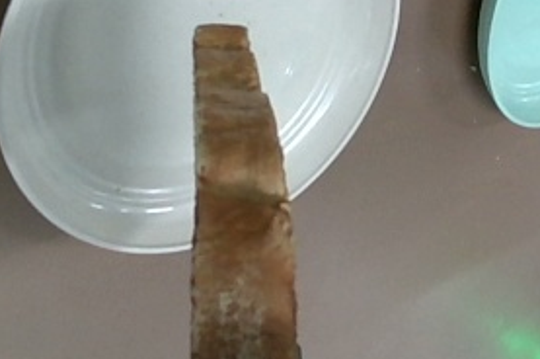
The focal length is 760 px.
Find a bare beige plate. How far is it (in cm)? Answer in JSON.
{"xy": [158, 14], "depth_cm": 32.8}
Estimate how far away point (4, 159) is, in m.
0.296
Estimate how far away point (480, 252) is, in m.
0.619
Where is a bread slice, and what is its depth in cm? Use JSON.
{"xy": [244, 211], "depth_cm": 14.0}
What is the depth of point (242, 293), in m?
0.127
